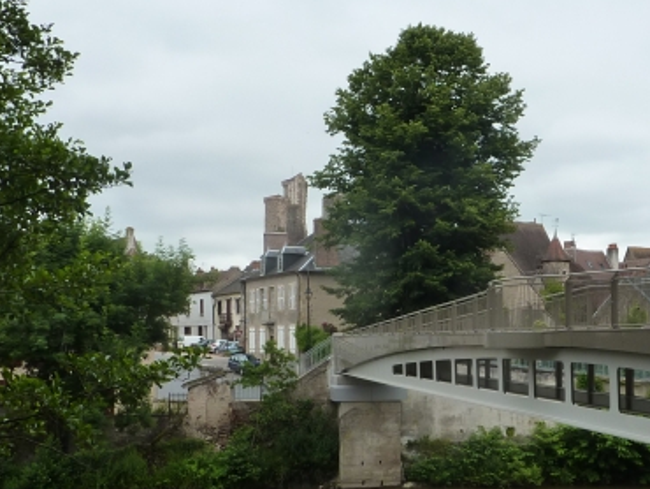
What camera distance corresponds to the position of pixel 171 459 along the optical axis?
1074 inches

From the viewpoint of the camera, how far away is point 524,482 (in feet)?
81.2

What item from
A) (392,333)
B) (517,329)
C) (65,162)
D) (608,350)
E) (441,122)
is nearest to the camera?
(65,162)

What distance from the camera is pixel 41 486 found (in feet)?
86.1

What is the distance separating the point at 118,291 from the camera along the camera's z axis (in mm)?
26965

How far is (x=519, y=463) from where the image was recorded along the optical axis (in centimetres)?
2490

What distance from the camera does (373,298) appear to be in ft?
92.1

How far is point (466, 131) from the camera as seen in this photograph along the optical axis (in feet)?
92.1

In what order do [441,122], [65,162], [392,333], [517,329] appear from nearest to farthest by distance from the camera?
[65,162]
[517,329]
[392,333]
[441,122]

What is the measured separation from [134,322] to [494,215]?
11.4 meters

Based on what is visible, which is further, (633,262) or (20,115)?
(633,262)

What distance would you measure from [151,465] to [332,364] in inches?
243

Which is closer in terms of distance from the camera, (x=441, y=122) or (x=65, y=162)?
(x=65, y=162)

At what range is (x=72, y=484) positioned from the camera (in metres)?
26.5

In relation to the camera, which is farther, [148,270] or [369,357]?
[148,270]

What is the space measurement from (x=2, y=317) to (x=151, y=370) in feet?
3.39

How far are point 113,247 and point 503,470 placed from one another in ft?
43.1

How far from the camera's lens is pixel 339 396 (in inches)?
1037

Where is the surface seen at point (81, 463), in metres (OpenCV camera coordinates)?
(-6.56, 5.97, 25.12)

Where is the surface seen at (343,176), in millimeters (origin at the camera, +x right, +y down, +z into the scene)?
(629, -2125, 29171)

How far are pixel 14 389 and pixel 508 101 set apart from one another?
24.9 metres

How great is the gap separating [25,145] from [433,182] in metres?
22.8

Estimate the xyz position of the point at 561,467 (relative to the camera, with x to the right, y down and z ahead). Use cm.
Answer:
(677, 637, 2503)
